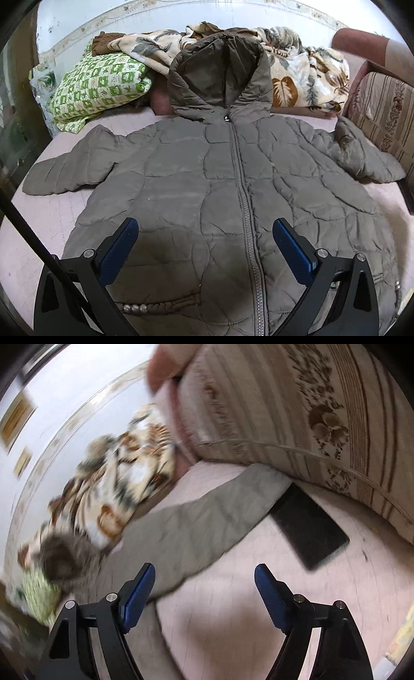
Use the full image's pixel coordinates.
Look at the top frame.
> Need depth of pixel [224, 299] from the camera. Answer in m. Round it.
0.11 meters
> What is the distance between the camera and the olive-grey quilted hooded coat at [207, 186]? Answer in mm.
227 millimeters
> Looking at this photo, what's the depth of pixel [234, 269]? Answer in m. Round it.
0.14 meters
